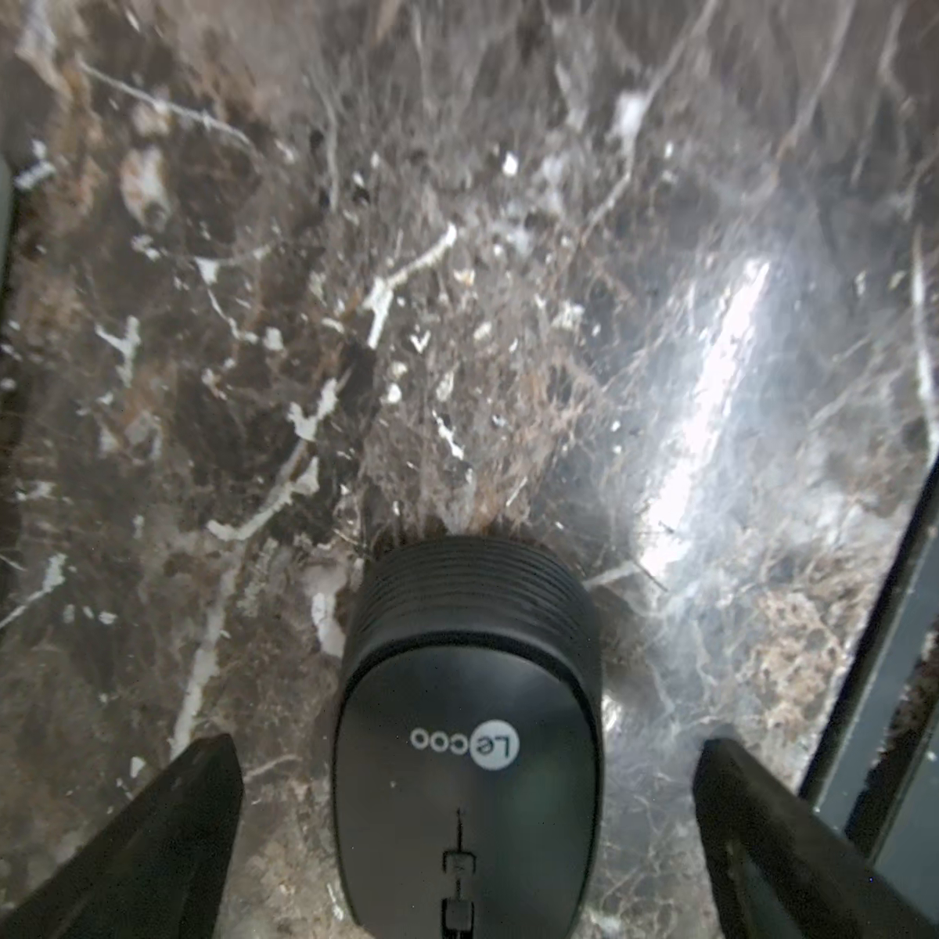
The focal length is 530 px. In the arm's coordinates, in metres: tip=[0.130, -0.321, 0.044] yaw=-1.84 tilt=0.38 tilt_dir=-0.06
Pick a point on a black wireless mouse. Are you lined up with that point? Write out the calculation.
Black wireless mouse: at (467, 732)
Spot straight below the gripper: (467, 741)
Offset right in the image ≈ -0.001 m
Offset up in the image ≈ 0.002 m
Image right, in the arm's axes = (cos(yaw), sin(yaw)) = (cos(-1.84), sin(-1.84)) = (-0.266, -0.964)
Image up, in the arm's axes = (-sin(yaw), cos(yaw)) = (0.964, -0.266)
Move = offset right · image right + offset up · image up = -0.001 · (-0.266, -0.964) + 0.002 · (0.964, -0.266) = (0.002, 0.000) m
Target = tip + move = (0.130, -0.321) + (0.002, 0.000) = (0.132, -0.321) m
Length of the move = √(0.002² + 0.000²) = 0.002 m
Lined up (within 0.02 m)? 0.002 < 0.02, so yes
